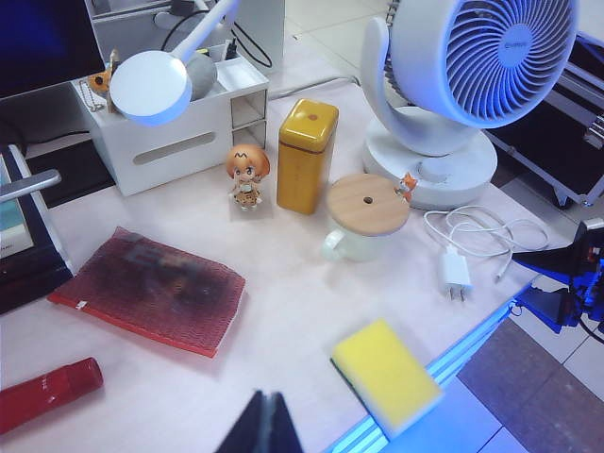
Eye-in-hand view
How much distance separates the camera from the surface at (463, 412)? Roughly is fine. roughly 122 cm
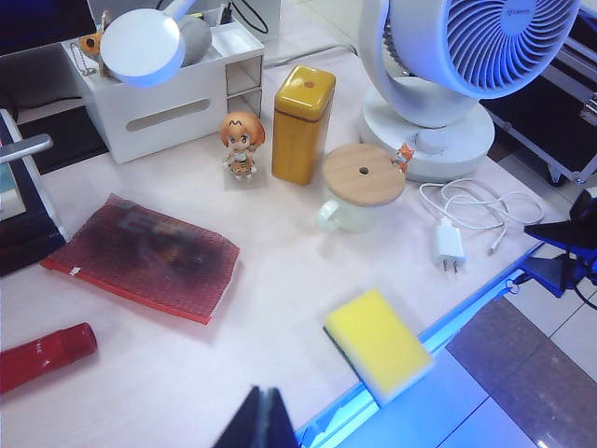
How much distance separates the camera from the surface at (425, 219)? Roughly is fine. roughly 59 cm
